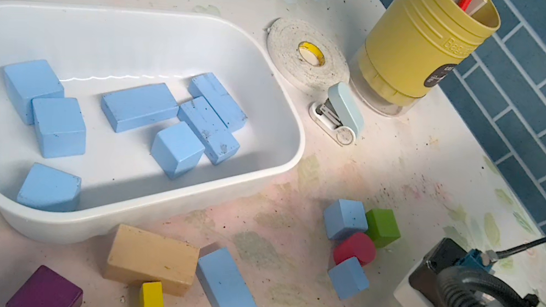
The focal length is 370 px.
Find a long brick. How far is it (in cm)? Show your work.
Location: (227, 288)
Edge pixels: (208, 299), (244, 282)
Size in pixels = sqrt((244 - 208)**2 + (299 - 282)**2) = 40 px
True size ~ 3.1 cm
Depth = focal length * true size / size in pixels = 370 * 3.1 / 40 = 28.7 cm
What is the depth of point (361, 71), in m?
0.487
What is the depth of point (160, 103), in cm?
33.2
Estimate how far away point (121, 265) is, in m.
0.249
